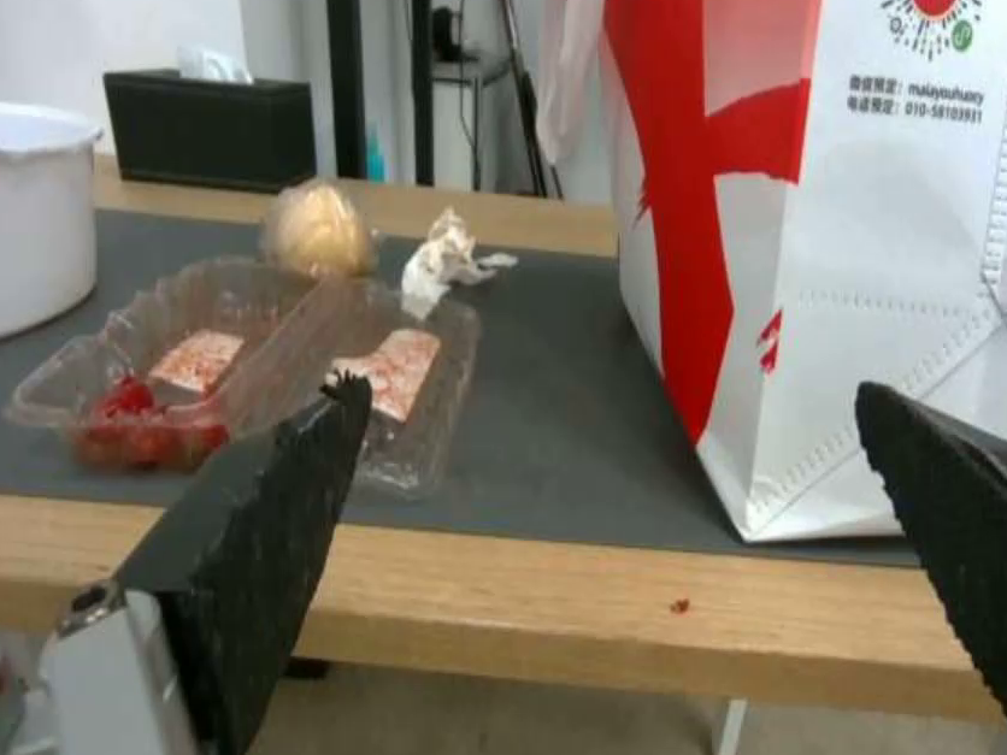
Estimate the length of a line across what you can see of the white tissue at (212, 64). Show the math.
Actual size ~ 9.4 cm
Endpoints: (178, 61), (245, 67)
Size in pixels = sqrt((245 - 178)**2 + (67 - 61)**2) = 67 px
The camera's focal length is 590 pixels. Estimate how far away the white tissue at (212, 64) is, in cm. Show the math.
Distance = focal length * actual size / size in pixels = 590 * 9.4 / 67 = 82.8 cm
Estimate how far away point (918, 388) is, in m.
0.27
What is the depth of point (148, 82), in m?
0.72
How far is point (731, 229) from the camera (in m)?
0.27
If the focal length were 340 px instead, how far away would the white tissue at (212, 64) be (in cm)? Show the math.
Distance = focal length * actual size / size in pixels = 340 * 9.4 / 67 = 47.7 cm
